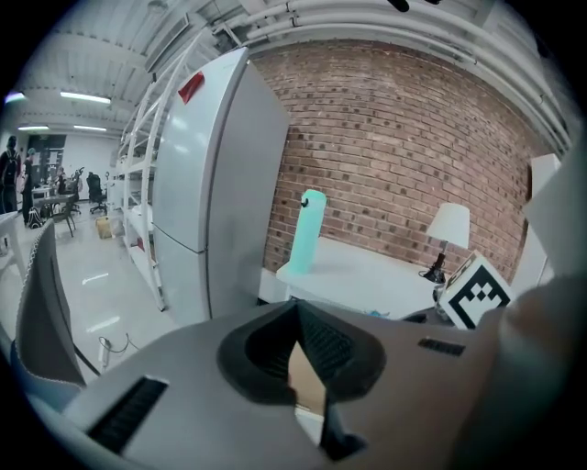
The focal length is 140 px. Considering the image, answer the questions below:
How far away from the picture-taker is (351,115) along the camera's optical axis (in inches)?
27.38

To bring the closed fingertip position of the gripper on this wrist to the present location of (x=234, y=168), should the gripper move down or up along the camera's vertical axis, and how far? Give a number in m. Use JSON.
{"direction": "up", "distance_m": 0.321}

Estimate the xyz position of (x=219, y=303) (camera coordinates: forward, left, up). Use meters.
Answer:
(0.623, 0.391, -0.361)

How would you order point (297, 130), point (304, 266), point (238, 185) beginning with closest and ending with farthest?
point (304, 266) < point (238, 185) < point (297, 130)

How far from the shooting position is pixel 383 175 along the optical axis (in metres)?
0.704

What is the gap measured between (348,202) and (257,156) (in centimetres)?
57.3

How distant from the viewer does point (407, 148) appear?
620mm

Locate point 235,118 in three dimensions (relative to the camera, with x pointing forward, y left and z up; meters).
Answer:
(0.414, 0.228, 0.439)

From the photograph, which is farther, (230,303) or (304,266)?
(230,303)

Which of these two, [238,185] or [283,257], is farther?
[283,257]

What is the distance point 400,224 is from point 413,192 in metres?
0.210

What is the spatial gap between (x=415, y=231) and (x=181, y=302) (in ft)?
4.626

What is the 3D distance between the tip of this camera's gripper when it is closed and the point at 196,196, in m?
0.486

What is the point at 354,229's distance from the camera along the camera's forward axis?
814 millimetres

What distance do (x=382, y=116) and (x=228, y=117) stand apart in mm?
889

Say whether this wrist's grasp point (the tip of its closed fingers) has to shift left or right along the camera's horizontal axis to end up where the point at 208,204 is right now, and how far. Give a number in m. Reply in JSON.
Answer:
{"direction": "left", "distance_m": 0.320}

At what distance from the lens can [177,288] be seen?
0.566 m

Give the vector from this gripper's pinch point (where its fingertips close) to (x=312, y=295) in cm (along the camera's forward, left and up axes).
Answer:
(27.0, -4.2, -12.4)

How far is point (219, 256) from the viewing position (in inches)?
22.33

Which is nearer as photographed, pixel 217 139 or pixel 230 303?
pixel 217 139

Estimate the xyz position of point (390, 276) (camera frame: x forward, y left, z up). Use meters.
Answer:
(0.468, -0.373, -0.169)

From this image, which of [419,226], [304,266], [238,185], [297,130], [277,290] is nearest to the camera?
[304,266]

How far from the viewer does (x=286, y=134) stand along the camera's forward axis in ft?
2.583

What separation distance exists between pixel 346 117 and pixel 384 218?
695 millimetres

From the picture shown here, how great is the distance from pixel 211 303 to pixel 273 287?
1.754 feet

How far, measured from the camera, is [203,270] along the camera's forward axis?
0.490 metres

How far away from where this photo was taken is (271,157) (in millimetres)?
721
